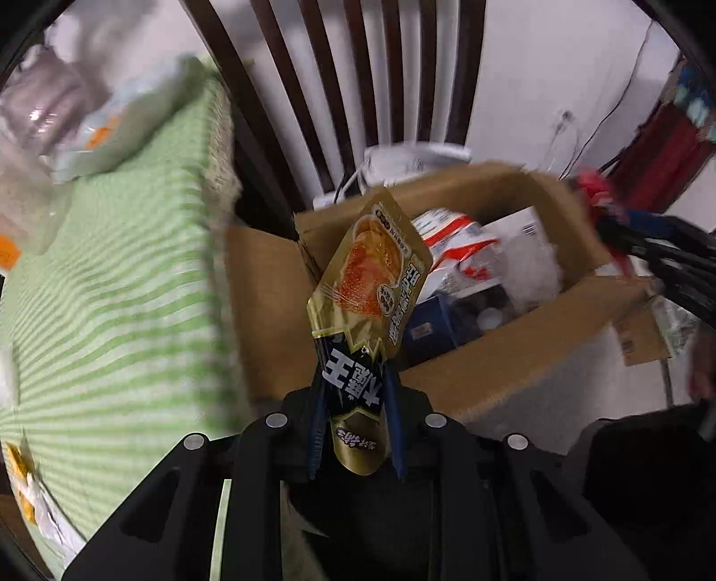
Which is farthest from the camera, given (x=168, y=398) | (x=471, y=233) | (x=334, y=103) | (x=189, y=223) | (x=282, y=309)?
(x=334, y=103)

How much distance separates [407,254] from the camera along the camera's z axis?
0.14 m

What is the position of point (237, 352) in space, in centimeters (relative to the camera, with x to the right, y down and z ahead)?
(-6.2, 2.8, 13.6)

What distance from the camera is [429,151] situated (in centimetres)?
42.8

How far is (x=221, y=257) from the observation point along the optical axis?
149 mm

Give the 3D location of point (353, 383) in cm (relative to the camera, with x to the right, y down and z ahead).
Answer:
(0.0, 3.3, 10.5)

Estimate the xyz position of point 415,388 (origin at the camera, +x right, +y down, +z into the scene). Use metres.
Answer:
(0.042, 0.060, 0.179)

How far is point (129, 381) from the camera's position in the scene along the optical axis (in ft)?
0.38

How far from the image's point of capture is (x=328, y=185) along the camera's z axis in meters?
0.47

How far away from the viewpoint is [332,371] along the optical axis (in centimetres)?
10.2

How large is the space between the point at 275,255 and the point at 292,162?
260 mm

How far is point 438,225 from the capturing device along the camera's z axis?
281 mm

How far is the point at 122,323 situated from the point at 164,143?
0.575ft

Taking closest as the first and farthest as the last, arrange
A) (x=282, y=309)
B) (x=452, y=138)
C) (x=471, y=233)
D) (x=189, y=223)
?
1. (x=189, y=223)
2. (x=282, y=309)
3. (x=471, y=233)
4. (x=452, y=138)

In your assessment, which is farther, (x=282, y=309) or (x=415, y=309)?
(x=415, y=309)

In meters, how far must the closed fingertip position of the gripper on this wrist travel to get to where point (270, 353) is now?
0.07

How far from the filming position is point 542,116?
1.780ft

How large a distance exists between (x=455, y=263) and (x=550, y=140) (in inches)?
32.88

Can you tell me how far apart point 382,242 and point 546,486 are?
0.12 metres

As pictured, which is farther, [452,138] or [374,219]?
[452,138]

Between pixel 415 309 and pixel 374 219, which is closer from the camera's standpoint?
pixel 374 219

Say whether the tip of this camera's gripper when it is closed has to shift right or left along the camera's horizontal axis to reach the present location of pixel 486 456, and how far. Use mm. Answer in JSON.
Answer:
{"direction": "right", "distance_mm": 39}

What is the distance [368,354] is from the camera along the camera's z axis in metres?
0.11

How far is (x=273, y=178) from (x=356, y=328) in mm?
430

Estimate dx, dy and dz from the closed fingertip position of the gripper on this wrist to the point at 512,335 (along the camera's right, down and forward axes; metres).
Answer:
(0.125, -0.007, 0.062)

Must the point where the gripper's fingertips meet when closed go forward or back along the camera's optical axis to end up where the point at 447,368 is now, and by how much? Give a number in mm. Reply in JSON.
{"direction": "forward", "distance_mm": 57}

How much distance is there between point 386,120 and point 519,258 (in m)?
0.30
